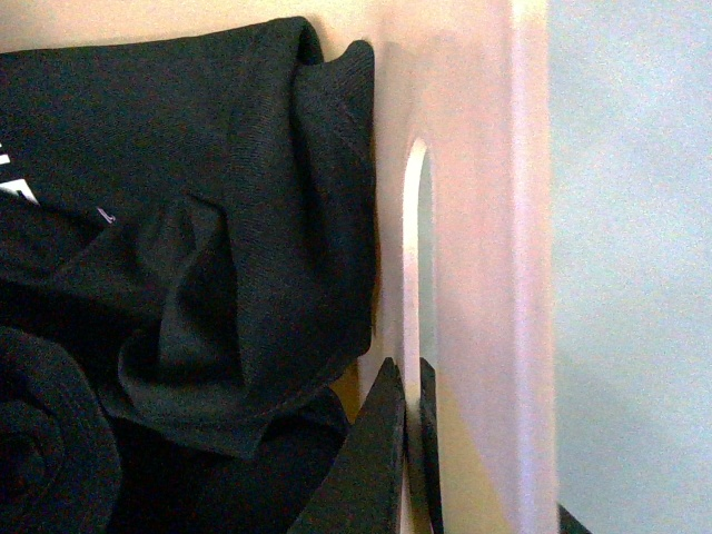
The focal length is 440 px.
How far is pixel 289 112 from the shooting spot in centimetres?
12.7

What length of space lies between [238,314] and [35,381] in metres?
0.117

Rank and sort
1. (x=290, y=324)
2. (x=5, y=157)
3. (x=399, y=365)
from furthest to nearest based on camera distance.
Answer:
1. (x=5, y=157)
2. (x=290, y=324)
3. (x=399, y=365)

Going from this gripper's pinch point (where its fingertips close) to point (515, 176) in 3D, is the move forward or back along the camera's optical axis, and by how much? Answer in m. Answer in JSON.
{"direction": "back", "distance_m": 0.047}

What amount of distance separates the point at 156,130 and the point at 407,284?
0.126 metres

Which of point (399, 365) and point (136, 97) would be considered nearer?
point (399, 365)

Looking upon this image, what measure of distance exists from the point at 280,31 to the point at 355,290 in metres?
0.085

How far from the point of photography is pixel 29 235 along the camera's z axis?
0.195 metres

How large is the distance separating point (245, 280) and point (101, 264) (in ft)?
0.356

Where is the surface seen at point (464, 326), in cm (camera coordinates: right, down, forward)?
(1.7, 0.9, 7.0)

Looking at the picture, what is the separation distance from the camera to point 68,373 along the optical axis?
0.568 ft

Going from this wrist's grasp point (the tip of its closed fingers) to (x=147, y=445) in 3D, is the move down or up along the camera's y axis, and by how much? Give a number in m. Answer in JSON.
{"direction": "down", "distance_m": 0.048}

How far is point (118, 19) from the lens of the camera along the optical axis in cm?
16.9

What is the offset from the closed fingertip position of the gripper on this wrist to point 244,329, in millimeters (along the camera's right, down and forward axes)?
(-37, -7, 15)

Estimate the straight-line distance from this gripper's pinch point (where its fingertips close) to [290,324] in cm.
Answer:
3.1

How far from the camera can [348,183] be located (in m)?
0.124

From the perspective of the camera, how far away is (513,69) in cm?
5.3

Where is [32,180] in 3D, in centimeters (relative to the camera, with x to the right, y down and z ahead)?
(-14.8, -4.2, 20.0)

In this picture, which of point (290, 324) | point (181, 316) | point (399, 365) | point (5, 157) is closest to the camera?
point (399, 365)

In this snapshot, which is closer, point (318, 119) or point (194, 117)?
point (318, 119)

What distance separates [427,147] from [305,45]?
84mm

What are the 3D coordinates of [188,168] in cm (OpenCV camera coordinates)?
(-6.5, -4.0, 17.1)

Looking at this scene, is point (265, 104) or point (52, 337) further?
point (52, 337)

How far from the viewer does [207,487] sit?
0.630ft

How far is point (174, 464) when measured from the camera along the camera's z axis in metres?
0.187

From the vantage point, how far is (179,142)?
165 mm

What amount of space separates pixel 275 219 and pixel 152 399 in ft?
0.244
